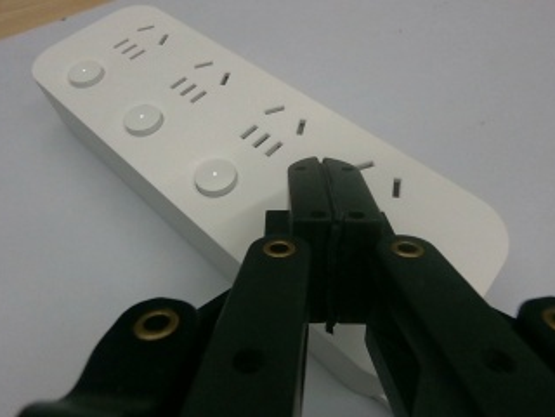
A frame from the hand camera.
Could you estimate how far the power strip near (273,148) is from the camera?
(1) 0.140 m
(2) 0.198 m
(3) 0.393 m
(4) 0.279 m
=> 1
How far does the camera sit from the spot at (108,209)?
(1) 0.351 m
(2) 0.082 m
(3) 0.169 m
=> 3
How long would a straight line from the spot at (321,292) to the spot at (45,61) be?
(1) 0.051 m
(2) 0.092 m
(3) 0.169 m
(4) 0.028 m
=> 3
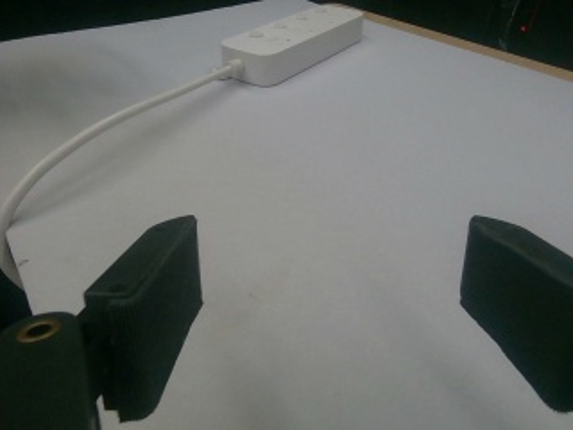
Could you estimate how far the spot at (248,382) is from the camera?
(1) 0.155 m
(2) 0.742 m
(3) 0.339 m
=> 1
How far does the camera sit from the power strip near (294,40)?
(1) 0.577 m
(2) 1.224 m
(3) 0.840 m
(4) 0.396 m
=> 4
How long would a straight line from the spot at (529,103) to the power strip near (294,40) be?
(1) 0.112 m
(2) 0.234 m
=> 2
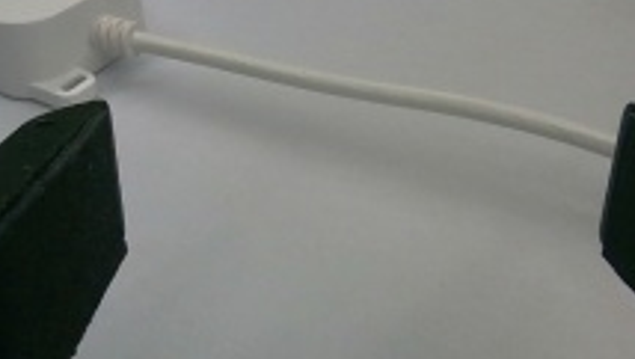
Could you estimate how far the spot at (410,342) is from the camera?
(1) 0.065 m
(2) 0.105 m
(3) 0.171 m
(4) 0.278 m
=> 3
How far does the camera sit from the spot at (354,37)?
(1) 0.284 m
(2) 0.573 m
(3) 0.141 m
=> 1
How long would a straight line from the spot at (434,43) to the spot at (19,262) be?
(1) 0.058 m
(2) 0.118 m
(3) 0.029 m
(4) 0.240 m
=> 4
